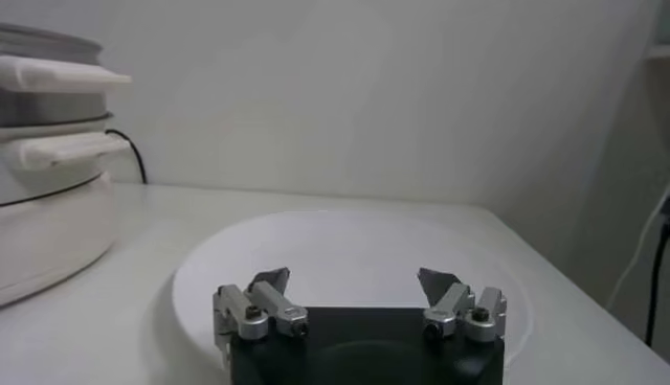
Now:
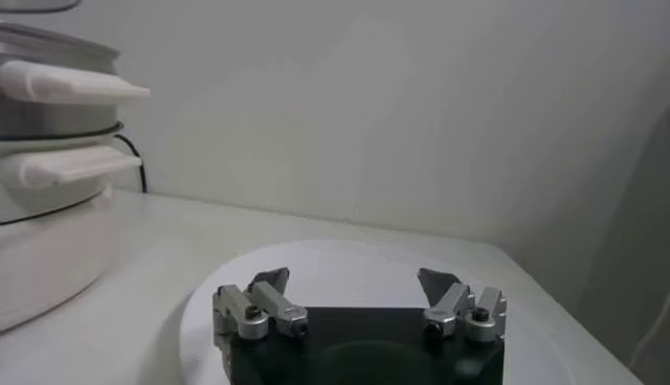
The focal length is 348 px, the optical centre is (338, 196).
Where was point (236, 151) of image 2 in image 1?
[226, 136]
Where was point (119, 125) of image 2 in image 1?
[109, 114]
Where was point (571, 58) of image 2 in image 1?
[540, 18]
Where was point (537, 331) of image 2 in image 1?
[504, 272]
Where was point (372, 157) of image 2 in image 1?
[355, 132]
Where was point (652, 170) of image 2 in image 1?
[629, 122]
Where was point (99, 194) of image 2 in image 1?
[97, 177]
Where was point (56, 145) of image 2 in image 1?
[50, 131]
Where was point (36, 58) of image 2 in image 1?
[23, 52]
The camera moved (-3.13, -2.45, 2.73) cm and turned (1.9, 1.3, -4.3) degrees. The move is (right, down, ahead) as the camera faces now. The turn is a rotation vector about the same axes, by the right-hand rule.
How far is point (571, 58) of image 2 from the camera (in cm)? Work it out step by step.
In image 1: (540, 18)
Lens distortion: small
Corrected for the turn = (540, 18) rotated by (-1.9, -1.3, 4.3) degrees = (539, 49)
Parallax in x = 539 - 571 = -32 px
Pixels from centre = 539 - 338 = 201 px
Depth = (focal length * move right - pixels from centre * move ahead) / parallax = (348 * (-3.13) - 201 * 2.73) / (-32) = (-1089.24 - 548.73) / (-32) = -1637.97 / (-32) = 51.2 cm
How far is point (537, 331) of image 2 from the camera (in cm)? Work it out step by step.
In image 1: (504, 272)
Lens distortion: small
Corrected for the turn = (504, 272) rotated by (-1.9, -1.3, 4.3) degrees = (489, 295)
Parallax in x = 489 - 537 = -48 px
Pixels from centre = 489 - 338 = 151 px
Depth = (focal length * move right - pixels from centre * move ahead) / parallax = (348 * (-3.13) - 151 * 2.73) / (-48) = (-1089.24 - 412.23) / (-48) = -1501.47 / (-48) = 31.3 cm
